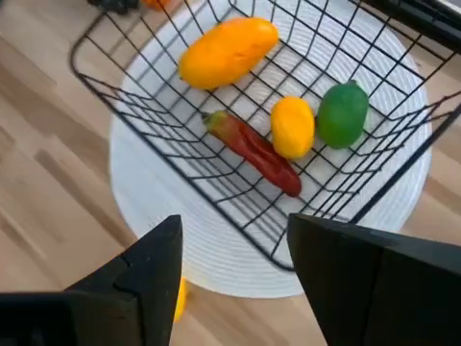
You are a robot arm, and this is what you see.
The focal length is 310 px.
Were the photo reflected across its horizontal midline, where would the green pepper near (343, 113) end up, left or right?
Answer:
Right
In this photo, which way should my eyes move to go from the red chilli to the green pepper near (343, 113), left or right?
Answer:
Right
